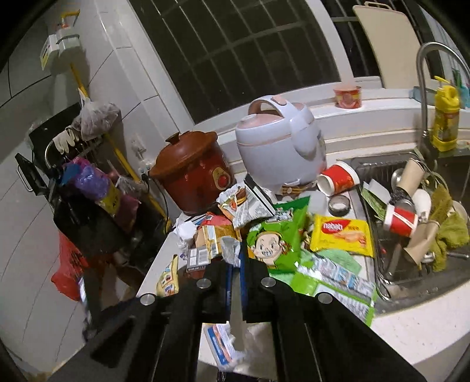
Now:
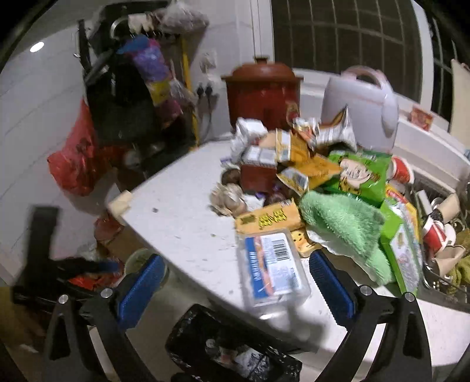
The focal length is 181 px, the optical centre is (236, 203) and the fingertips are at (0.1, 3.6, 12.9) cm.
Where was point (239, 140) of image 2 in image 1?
[181, 243]
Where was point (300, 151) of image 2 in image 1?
[226, 237]
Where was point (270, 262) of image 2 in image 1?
[225, 341]
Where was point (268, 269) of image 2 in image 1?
[225, 346]
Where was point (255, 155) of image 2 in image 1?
[194, 257]
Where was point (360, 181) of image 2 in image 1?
[274, 258]
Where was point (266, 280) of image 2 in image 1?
[225, 353]
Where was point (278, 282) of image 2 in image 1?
[232, 353]
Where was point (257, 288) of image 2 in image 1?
[222, 359]
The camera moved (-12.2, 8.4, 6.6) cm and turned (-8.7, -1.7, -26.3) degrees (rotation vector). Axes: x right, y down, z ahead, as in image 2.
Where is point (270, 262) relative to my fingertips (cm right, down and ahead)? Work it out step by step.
Match in image 1: (225, 341)
Lens distortion: too large to triangulate
Estimated depth ≈ 16.7 cm
Right of the camera ≈ 3.3 cm
Down from the camera ≈ 5.7 cm
Offset = (right, down, depth) - fingertips = (3.3, 5.7, 16.7) - (0.1, 3.6, 12.9) = (3.2, 2.1, 3.8) cm
Would the fingertips close on that exact spot? no
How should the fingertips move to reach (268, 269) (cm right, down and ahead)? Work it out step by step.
Match in image 1: (225, 346)
Lens distortion: too large to triangulate
Estimated depth ≈ 16.1 cm
Right of the camera ≈ 3.0 cm
Down from the camera ≈ 6.2 cm
Offset = (right, down, depth) - fingertips = (3.0, 6.2, 16.1) - (0.1, 3.6, 12.9) = (2.9, 2.6, 3.2) cm
Would the fingertips close on that exact spot? no
